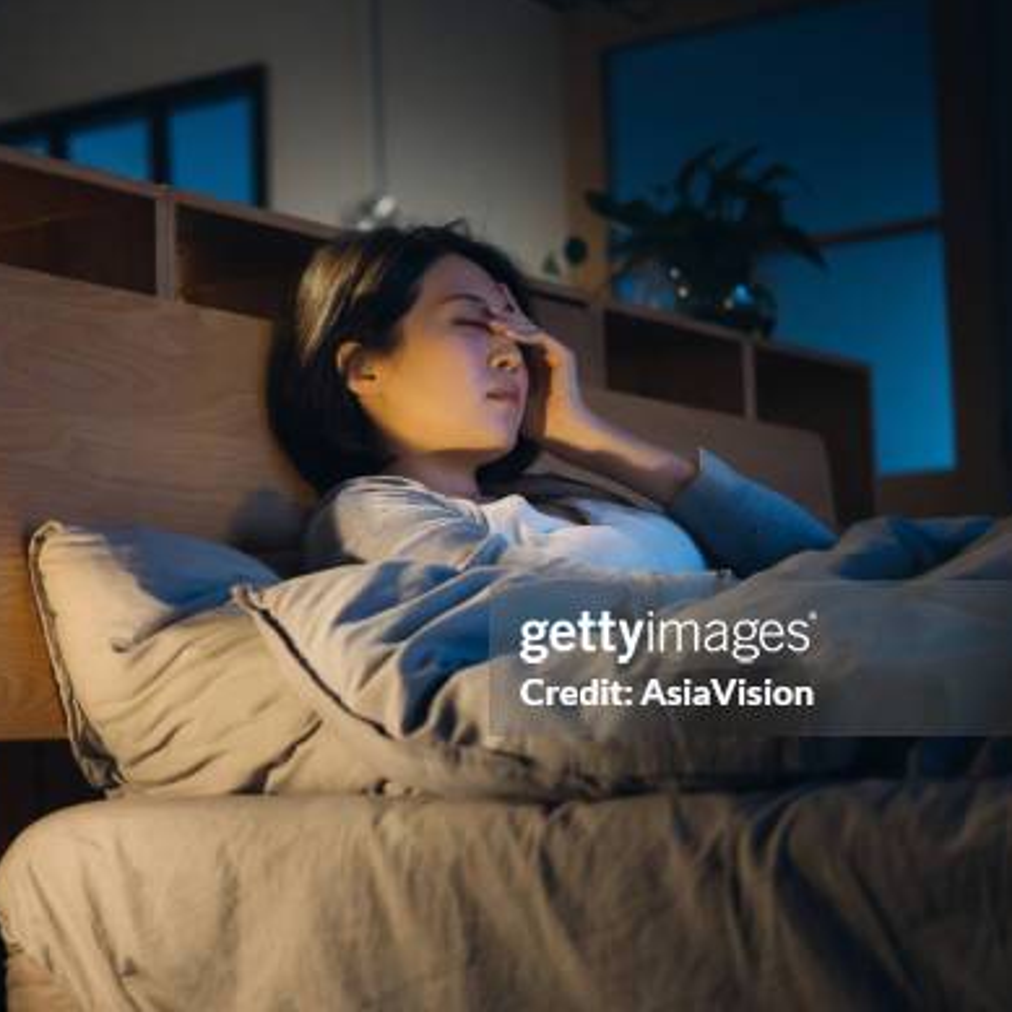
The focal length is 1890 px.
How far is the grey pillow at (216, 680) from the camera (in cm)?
155.7
